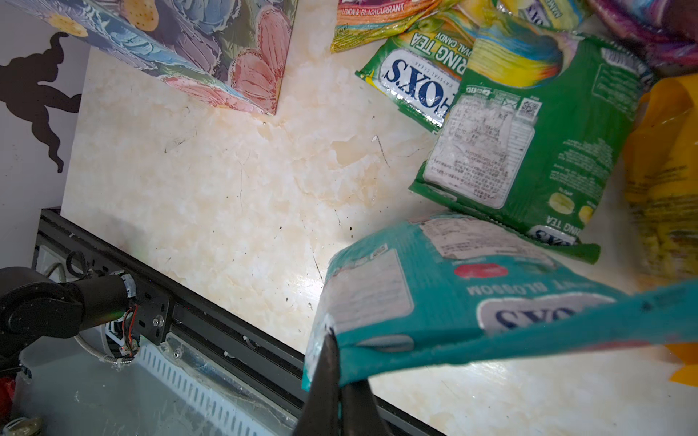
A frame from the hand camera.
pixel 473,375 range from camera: 213 millimetres.
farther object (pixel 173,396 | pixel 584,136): Pixel 173,396.
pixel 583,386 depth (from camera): 187 millimetres.
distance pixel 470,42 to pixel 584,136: 105 millimetres.
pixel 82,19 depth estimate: 175 millimetres.
